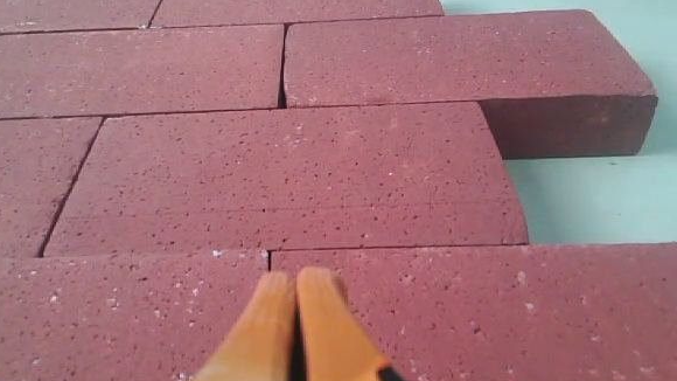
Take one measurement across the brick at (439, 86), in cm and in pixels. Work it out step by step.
Actual span ~ 23.0 cm
Endpoints: (286, 92), (649, 80)
Span in pixels = sqrt((649 - 286)**2 + (92 - 80)**2) = 363 px
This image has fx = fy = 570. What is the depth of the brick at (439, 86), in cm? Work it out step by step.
Depth = focal length * actual span / span in pixels = 570 * 23.0 / 363 = 36.1 cm
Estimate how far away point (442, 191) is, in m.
0.302
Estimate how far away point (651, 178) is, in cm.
37.1
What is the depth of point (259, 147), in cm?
33.8
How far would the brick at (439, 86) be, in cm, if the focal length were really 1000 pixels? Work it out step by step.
Depth = focal length * actual span / span in pixels = 1000 * 23.0 / 363 = 63.4 cm
